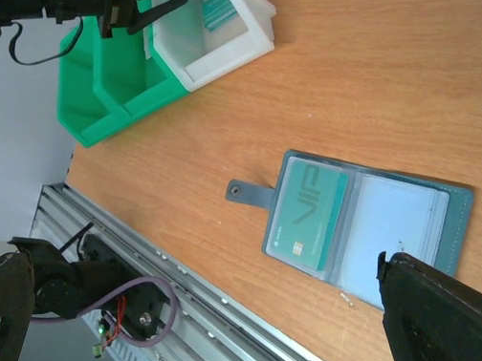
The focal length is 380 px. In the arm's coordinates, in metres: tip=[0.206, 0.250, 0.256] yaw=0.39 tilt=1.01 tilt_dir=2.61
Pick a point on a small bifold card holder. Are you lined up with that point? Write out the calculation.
Small bifold card holder: pixel (338, 213)
Where the gripper would land if lowered straight down: (445, 258)
Offset right in the picture ≈ -0.072 m
Offset up in the picture ≈ 0.035 m
Picture right, in the arm's axes = (cos(yaw), sin(yaw)) = (cos(0.39), sin(0.39)) = (0.925, 0.380)
Picture up, in the arm's axes = (-sin(yaw), cos(yaw)) = (-0.380, 0.925)
Move = offset right × picture right + offset up × picture up = -0.072 × (0.925, 0.380) + 0.035 × (-0.380, 0.925) = (-0.080, 0.005) m
New position = tip + move = (0.206, 0.250) + (-0.080, 0.005) = (0.126, 0.255) m
Distance to move = √((-0.080)² + 0.005²) = 0.080 m
Lined up (within 0.02 m)? 0.080 ≥ 0.02, so no
